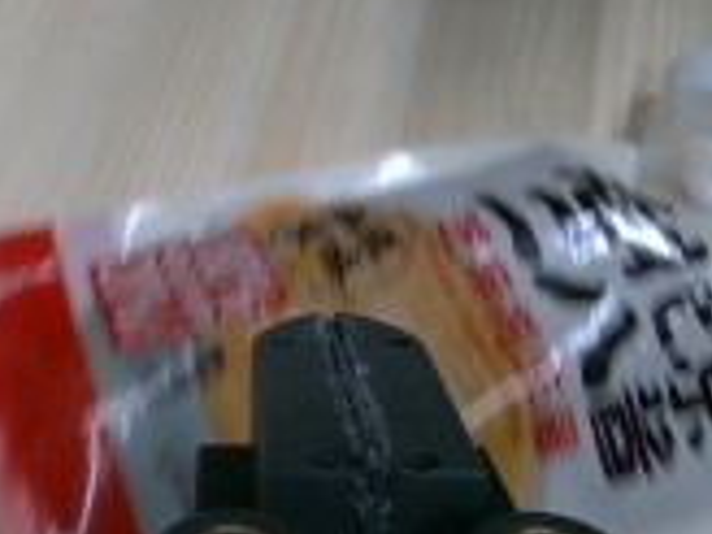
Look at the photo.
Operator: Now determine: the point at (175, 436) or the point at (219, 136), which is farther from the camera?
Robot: The point at (219, 136) is deeper.
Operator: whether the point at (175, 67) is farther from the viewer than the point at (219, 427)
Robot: Yes
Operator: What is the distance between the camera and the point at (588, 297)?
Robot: 0.165 m or so.
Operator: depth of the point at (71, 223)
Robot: The camera is 0.164 m from the point at (71, 223).
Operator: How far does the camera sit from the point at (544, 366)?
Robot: 0.156 m, roughly.
